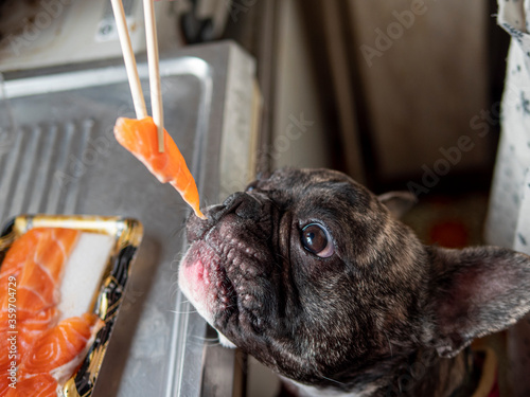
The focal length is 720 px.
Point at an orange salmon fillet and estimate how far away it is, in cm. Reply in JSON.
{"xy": [157, 160], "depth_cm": 41.7}
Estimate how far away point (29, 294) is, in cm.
48.8
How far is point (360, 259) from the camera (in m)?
0.469
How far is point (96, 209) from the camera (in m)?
0.582
